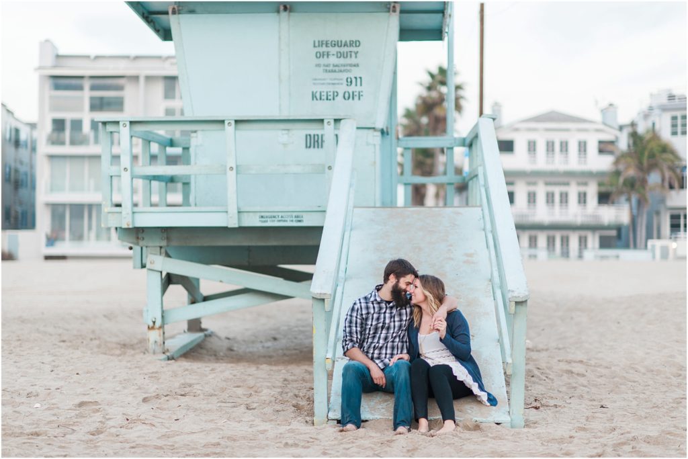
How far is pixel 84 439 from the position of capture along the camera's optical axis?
496 cm

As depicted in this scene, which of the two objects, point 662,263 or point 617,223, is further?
point 617,223

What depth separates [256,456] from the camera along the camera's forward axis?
177 inches

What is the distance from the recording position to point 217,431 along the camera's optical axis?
5148 millimetres

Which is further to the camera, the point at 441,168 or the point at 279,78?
the point at 441,168

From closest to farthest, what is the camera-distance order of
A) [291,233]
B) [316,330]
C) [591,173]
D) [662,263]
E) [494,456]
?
[494,456] → [316,330] → [291,233] → [662,263] → [591,173]

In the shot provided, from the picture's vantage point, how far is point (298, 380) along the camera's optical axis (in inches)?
287

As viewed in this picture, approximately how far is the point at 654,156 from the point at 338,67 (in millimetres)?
39221

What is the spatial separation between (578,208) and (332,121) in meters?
39.8

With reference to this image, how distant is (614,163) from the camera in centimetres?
4400

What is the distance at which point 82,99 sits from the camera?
133 ft

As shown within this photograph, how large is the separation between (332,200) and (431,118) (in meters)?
35.8

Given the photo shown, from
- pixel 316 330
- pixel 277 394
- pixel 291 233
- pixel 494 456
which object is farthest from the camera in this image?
pixel 291 233

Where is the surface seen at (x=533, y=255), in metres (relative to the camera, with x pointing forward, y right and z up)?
(42.66, 10.63, -1.43)

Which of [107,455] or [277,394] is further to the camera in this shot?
[277,394]

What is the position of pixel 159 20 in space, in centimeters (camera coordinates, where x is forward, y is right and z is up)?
(997, -241, 273)

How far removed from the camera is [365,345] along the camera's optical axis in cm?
546

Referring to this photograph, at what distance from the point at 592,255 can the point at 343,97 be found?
116 feet

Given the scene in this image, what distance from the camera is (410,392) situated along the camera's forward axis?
5.11 meters

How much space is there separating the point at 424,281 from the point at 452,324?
0.38 metres

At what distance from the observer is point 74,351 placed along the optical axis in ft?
27.9

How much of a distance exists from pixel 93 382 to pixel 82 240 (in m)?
35.1

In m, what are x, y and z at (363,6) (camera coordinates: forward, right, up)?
(9.34, 0.24, 2.74)
